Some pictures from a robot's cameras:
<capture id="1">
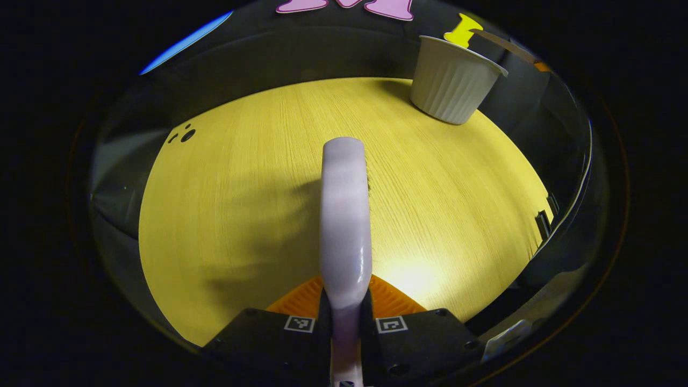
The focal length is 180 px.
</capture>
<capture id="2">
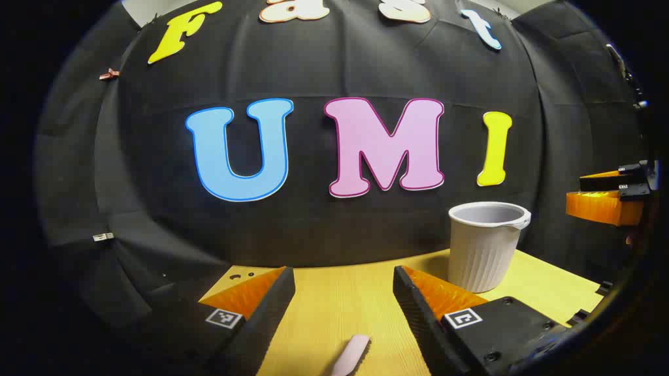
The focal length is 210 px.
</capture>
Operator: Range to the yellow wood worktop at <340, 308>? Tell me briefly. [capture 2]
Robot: It's about 44.5cm away.
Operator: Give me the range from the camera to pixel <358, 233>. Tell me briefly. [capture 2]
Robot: 59.4cm or so.
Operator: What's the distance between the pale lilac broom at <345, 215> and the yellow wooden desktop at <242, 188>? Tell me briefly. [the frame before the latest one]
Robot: Approximately 18.4cm.
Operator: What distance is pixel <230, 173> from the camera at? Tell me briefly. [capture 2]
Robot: I'd say 50.6cm.
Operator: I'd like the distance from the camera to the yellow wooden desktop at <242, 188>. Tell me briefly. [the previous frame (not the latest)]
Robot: Roughly 21.8cm from the viewpoint.
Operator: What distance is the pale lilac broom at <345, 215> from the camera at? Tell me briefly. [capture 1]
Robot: About 11.3cm from the camera.
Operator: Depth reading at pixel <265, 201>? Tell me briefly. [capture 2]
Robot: Roughly 54.3cm.
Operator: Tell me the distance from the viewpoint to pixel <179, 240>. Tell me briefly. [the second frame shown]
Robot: That's 52.2cm.
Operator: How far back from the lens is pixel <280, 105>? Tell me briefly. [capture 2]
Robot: Depth: 48.2cm.
